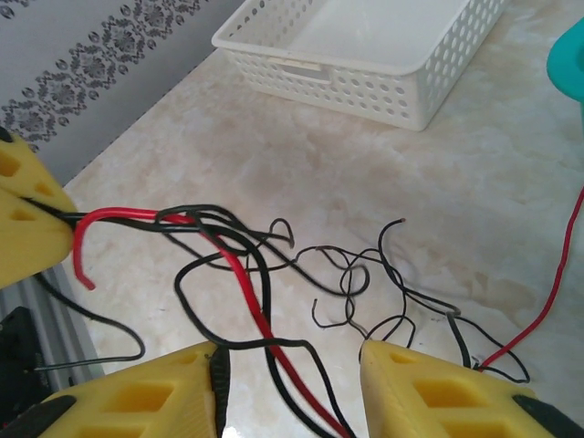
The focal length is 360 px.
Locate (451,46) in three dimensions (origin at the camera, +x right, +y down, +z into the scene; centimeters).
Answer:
(13.2, -14.6, 29.5)

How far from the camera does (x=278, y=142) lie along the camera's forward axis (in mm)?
397

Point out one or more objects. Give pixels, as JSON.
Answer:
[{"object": "red wire", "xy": [247, 290]}]

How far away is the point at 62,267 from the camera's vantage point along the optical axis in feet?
1.42

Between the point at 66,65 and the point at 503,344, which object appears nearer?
the point at 503,344

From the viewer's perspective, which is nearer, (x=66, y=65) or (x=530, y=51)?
(x=530, y=51)

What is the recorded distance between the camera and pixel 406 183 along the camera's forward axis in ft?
1.02

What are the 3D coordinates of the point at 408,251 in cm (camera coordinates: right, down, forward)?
(9.1, 2.2, 28.1)

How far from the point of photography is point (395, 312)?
0.26 meters

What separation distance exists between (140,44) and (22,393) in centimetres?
48.3

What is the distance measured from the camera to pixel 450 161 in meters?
0.31

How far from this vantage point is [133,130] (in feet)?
1.73

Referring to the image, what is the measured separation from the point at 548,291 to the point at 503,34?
0.873 ft

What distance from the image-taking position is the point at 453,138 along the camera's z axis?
316 mm

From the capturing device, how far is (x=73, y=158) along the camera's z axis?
22.43 inches

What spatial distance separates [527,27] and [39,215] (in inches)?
16.99

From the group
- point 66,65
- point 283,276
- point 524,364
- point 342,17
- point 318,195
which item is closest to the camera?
point 524,364

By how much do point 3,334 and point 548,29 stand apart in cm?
64.7
